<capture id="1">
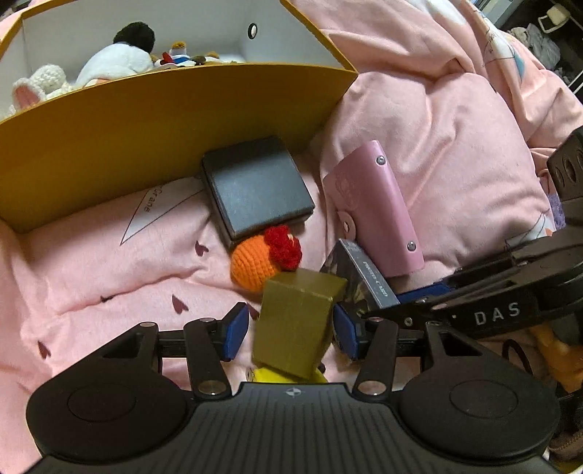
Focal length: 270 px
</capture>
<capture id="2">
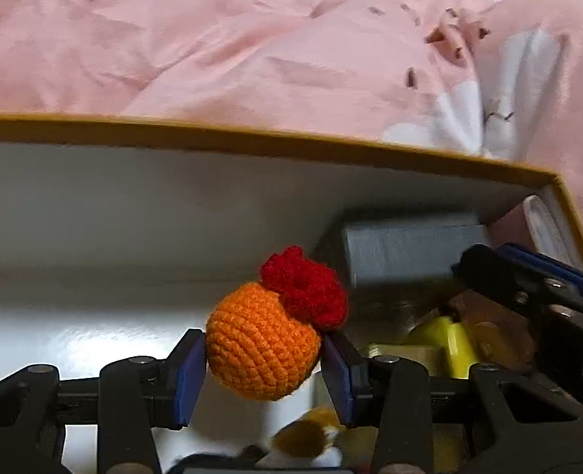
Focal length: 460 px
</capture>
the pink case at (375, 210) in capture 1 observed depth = 19 centimetres
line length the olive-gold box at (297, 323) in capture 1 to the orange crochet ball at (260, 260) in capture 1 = 6 centimetres
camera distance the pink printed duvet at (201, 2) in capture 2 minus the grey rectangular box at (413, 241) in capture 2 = 10 centimetres
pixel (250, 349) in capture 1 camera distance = 18 centimetres
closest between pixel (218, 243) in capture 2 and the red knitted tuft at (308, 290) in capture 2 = the red knitted tuft at (308, 290) in capture 2
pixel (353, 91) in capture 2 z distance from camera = 27 centimetres
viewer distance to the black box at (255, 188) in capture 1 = 20 centimetres
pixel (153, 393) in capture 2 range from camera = 10 centimetres
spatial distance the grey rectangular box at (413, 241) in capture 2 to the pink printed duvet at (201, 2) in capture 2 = 23 centimetres
